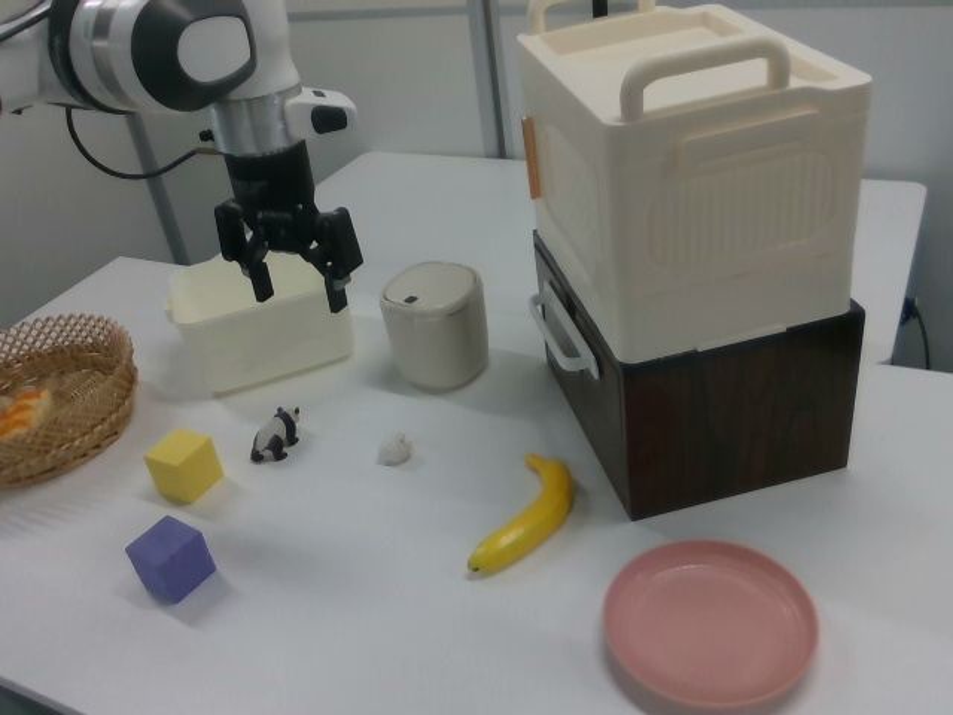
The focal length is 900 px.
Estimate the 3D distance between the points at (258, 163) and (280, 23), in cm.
12.0
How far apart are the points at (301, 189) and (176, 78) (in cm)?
17.3
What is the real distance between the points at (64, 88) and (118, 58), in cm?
8.4
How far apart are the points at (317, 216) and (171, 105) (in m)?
0.18
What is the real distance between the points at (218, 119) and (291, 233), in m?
0.12
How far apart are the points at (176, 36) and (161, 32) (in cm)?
1.1
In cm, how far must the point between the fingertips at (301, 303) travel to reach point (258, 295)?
4.6
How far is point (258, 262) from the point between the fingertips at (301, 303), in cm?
5.9
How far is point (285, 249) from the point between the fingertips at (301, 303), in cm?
6.6
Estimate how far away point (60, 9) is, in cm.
70.4
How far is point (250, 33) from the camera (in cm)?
73.2
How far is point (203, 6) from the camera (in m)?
0.69
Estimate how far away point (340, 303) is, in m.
0.88
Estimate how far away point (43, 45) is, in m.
0.71
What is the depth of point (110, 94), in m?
0.70
